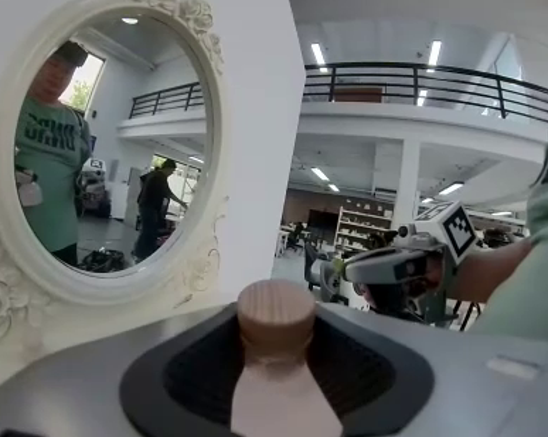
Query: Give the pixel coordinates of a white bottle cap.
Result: I can't answer that: there isn't a white bottle cap in the photo.
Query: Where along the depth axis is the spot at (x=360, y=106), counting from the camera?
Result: 2.71 metres
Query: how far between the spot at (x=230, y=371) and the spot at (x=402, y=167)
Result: 3.00 metres
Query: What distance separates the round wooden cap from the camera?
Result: 0.09 metres
